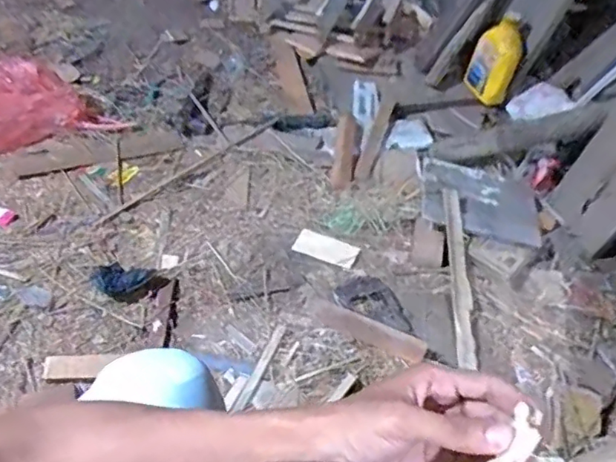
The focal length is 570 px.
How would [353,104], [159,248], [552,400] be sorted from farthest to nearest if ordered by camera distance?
[353,104] → [159,248] → [552,400]

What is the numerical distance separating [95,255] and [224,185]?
0.314 meters

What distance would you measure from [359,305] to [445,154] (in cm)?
46.7

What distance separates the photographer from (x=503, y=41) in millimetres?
1373

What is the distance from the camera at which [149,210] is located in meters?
1.122

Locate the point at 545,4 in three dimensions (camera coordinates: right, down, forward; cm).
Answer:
(50.7, -48.5, 133.8)

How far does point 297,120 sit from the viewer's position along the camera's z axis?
137.3 cm

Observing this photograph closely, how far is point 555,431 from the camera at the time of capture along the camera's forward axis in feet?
2.975

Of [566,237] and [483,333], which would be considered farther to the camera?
[566,237]

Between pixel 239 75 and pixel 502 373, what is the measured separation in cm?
93.6

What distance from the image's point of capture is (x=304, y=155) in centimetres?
128.1

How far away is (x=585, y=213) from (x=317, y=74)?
69.1 cm

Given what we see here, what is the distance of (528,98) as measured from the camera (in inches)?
56.04

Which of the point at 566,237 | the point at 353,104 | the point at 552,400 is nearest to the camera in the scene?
the point at 552,400

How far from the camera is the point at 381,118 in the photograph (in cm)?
134.9

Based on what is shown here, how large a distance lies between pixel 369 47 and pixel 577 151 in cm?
54.8

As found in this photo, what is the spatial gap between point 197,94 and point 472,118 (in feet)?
2.143

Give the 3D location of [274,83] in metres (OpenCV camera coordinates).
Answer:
(-0.089, -0.368, 1.462)

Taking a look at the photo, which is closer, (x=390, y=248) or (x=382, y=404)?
(x=382, y=404)

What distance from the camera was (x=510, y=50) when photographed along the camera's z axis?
1.372 m

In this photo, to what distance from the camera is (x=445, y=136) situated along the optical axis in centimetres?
135.0

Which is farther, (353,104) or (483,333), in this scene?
(353,104)

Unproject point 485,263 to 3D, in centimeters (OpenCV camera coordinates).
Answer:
(32.9, 6.4, 109.7)
